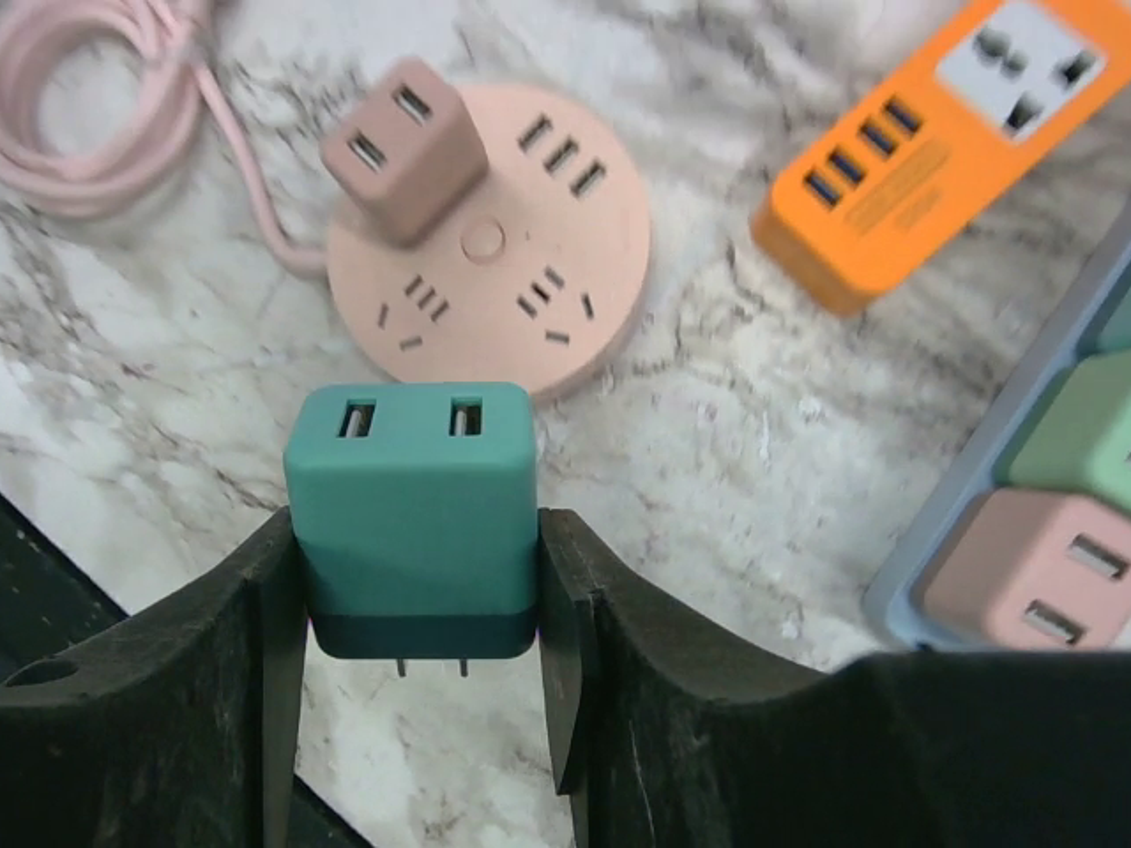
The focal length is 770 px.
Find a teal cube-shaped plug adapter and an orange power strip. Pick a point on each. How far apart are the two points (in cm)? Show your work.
Teal cube-shaped plug adapter: pixel (409, 458), depth ≈ 11.6 cm
Orange power strip: pixel (1027, 62), depth ≈ 22.3 cm
Difference in the image plane ≈ 20.8 cm
Depth difference = 22.3 - 11.6 = 10.7 cm
Straight-line distance = √(difference in the image plane² + depth difference²) = √(20.8² + 10.7²) = 23.4 cm
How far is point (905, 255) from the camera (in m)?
0.225
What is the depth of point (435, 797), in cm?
26.9
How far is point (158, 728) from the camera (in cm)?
6.6
